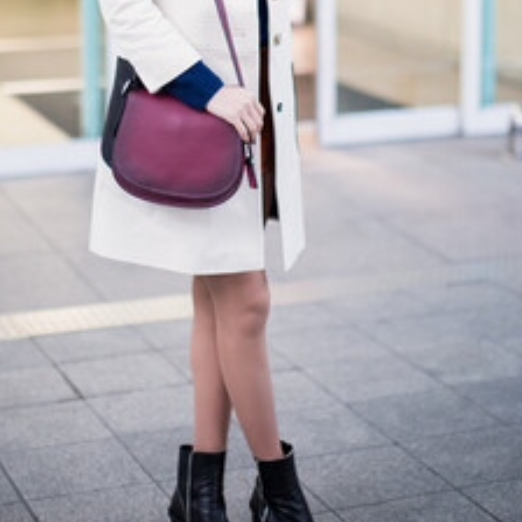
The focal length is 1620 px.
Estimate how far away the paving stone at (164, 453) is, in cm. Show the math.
Opposite edges: (136, 461), (249, 453)
True span ≈ 32.3 cm
Span in pixels = √((249 − 136)² + (461 − 453)²) = 113 px
Depth = focal length × true span / span in pixels = 1620 × 32.3 / 113 = 463.1 cm
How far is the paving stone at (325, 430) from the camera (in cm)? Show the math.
Opposite edges: (278, 412), (384, 442)
True span ≈ 32.0 cm
Span in pixels = √((384 − 278)² + (442 − 412)²) = 110 px
Depth = focal length × true span / span in pixels = 1620 × 32.0 / 110 = 471.3 cm
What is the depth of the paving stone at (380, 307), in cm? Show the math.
Opposite edges: (327, 312), (420, 303)
True span ≈ 34.2 cm
Span in pixels = √((420 − 327)² + (312 − 303)²) = 93 px
Depth = focal length × true span / span in pixels = 1620 × 34.2 / 93 = 595.7 cm
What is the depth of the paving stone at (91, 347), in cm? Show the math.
Opposite edges: (37, 350), (143, 334)
True span ≈ 36.5 cm
Span in pixels = √((143 − 37)² + (350 − 334)²) = 107 px
Depth = focal length × true span / span in pixels = 1620 × 36.5 / 107 = 552.6 cm
